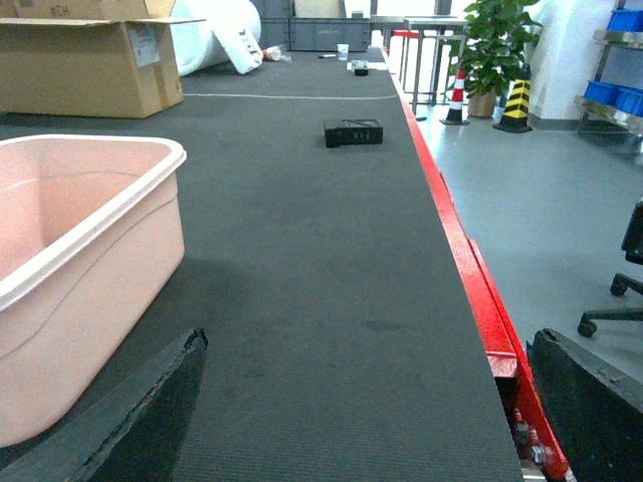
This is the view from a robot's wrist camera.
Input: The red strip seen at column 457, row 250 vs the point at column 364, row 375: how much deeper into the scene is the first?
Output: 0.188m
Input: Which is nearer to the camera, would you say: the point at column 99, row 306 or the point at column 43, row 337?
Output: the point at column 43, row 337
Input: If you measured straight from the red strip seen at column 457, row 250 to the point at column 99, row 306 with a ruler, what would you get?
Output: 0.425m
